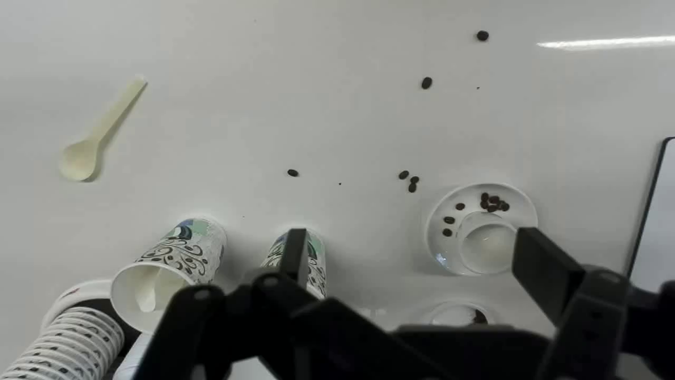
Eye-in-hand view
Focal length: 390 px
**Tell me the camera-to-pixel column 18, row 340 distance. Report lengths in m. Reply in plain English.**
I'd say 0.573 m.

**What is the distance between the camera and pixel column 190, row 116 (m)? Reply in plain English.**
Depth: 0.403 m.

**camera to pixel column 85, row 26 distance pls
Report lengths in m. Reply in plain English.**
0.369 m or so.

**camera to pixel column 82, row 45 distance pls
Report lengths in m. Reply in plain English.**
About 0.377 m from the camera.

